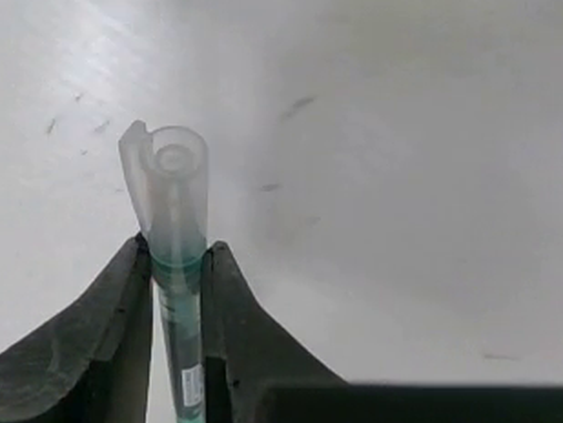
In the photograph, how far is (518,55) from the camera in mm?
187

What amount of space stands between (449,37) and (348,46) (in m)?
0.03

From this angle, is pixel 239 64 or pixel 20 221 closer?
pixel 239 64

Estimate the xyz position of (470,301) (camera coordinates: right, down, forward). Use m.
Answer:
(0.065, 0.031, 0.260)

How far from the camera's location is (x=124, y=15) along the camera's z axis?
0.16 m

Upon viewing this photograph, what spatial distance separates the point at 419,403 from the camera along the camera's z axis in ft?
0.11

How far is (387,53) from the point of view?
0.18m

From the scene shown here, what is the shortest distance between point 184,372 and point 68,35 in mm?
101

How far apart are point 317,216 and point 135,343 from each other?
0.379 ft

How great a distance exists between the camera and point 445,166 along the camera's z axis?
212mm

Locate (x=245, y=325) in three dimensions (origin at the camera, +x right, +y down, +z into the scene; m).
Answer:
(-0.005, 0.015, 0.098)

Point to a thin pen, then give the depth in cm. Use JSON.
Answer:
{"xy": [175, 190], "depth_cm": 13.4}

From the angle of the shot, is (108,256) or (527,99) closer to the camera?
(527,99)

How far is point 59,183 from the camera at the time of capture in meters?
0.20

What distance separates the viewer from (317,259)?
0.23 meters

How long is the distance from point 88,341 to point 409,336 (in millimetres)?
195

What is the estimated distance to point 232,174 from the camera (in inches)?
7.98

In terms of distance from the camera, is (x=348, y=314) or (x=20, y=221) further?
(x=348, y=314)
